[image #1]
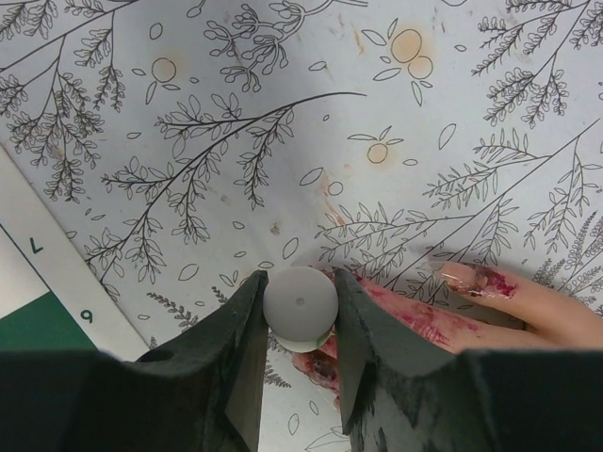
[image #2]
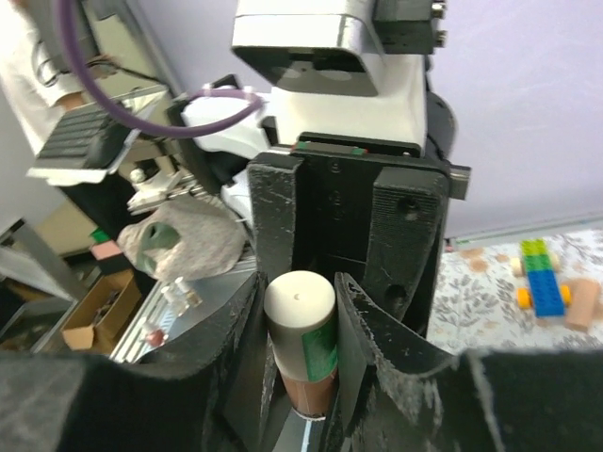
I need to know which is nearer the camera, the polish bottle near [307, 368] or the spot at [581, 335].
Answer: It's the polish bottle near [307, 368].
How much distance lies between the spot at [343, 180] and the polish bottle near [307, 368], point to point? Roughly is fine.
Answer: roughly 7 cm
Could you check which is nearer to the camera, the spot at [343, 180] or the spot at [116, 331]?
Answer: The spot at [343, 180] is closer.
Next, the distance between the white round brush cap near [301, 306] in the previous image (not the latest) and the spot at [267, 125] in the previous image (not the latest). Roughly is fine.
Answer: The distance is about 8 cm.
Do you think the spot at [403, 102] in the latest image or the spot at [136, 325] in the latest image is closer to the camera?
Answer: The spot at [403, 102] in the latest image is closest.
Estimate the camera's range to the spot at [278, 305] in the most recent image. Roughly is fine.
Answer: Roughly 13 cm.
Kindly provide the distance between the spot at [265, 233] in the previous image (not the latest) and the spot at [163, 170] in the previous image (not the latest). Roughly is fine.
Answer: Around 5 cm, point to point.
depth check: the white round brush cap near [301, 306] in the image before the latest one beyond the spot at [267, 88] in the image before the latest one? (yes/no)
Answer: no
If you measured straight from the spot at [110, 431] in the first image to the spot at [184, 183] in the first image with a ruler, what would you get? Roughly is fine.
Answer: Approximately 14 cm.
